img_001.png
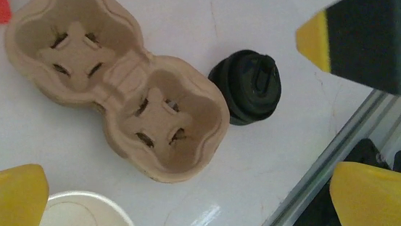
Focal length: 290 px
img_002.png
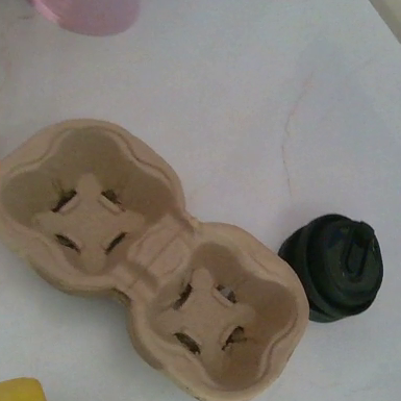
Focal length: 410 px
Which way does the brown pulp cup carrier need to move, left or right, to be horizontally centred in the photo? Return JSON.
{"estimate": "right"}
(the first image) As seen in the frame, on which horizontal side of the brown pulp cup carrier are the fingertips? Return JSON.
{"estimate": "right"}
